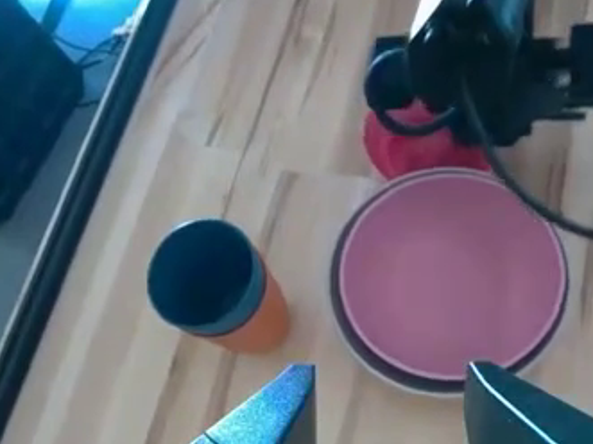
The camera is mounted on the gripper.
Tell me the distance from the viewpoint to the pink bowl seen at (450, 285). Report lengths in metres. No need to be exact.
Approximately 0.43 metres
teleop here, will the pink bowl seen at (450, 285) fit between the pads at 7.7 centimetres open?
No
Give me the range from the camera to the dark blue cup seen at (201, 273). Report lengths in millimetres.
Approximately 434 millimetres
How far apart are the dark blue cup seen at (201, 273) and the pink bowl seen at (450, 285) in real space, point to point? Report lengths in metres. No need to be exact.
Approximately 0.19 metres
